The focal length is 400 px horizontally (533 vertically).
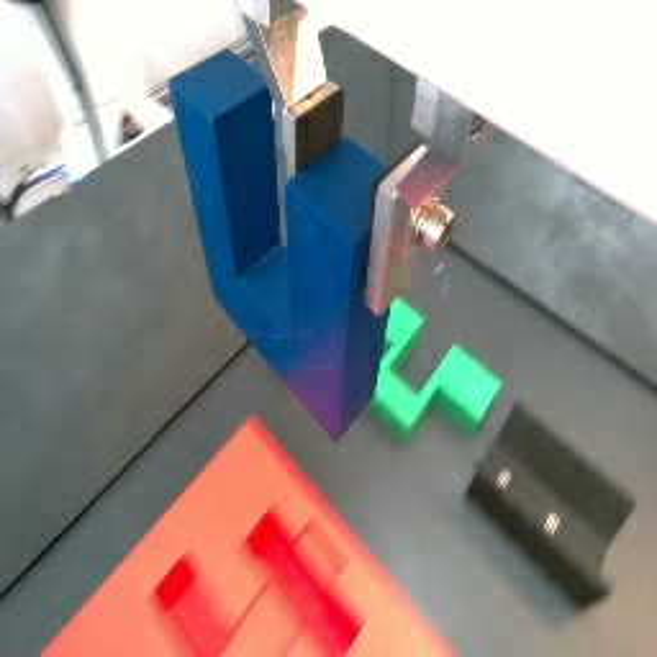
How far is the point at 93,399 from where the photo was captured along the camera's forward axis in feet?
1.32

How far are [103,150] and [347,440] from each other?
0.41 meters

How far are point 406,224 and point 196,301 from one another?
0.38 metres

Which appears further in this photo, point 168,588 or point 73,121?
point 73,121

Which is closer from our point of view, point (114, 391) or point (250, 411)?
point (114, 391)

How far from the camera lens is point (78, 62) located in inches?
18.07

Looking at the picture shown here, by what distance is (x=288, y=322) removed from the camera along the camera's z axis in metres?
0.20

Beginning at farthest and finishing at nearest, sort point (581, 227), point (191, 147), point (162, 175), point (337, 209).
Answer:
point (581, 227) > point (162, 175) > point (191, 147) > point (337, 209)

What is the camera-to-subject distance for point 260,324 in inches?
8.46

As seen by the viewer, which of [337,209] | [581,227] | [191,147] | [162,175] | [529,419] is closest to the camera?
[337,209]

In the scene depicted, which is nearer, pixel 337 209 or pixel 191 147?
pixel 337 209

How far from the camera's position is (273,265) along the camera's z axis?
22.0cm

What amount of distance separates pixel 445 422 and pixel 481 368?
3.01 inches

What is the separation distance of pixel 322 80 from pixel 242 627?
11.81 inches

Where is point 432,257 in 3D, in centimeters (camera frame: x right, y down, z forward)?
(15.8, -7.8, 56.9)

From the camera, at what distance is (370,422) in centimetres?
44.6

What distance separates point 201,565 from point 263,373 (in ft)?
0.62

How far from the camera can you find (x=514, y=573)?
36.8cm

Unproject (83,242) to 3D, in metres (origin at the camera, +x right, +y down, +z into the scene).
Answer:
(-0.237, -0.067, 0.397)

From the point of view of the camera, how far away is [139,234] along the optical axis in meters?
0.42

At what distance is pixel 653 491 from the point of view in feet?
1.32

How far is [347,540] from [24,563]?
30.2cm

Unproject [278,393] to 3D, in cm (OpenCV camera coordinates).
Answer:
(-4.9, 5.4, 46.5)
